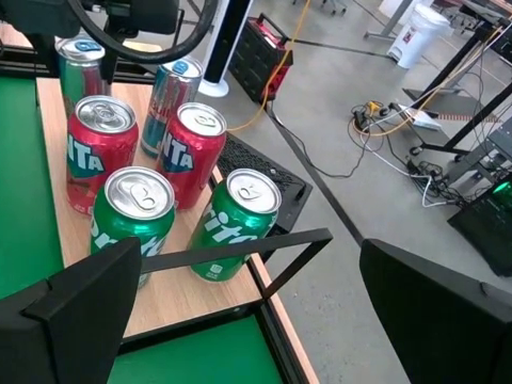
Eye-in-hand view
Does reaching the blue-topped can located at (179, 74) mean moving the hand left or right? left
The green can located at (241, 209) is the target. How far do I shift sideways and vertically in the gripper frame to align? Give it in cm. right 0.7 centimeters, then down 6.2 centimeters
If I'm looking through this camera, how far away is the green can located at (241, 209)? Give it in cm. about 29.7 centimeters
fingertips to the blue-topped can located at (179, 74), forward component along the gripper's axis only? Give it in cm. about 31.6 centimeters
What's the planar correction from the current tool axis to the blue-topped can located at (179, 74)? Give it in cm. left 5.8 centimeters, then up 4.5 centimeters
